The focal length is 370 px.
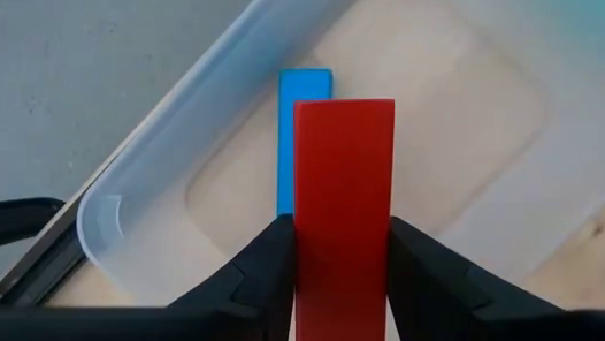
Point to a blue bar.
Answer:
(286, 146)

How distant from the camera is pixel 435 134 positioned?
0.178 m

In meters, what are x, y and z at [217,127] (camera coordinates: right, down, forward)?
(-0.040, -0.021, 0.178)

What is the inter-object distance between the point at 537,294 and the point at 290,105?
14.9 centimetres

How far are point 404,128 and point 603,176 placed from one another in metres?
0.094

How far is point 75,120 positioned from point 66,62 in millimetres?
168

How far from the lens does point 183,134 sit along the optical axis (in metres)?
0.152

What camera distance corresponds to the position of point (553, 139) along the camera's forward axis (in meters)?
0.172

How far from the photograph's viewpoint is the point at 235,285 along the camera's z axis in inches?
2.61

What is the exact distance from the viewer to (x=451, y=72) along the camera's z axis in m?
0.176

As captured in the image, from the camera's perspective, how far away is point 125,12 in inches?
41.26

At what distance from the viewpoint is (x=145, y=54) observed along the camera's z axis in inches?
41.28

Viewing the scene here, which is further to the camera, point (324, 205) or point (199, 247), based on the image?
point (199, 247)

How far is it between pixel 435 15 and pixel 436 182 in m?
0.079

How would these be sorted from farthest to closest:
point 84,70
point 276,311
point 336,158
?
point 84,70 → point 336,158 → point 276,311

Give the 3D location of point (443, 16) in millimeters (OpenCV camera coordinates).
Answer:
(66, -72, 175)

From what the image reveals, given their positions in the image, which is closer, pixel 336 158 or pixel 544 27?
pixel 336 158

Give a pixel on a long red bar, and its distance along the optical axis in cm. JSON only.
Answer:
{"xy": [344, 227], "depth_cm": 9.5}

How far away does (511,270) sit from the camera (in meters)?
0.178
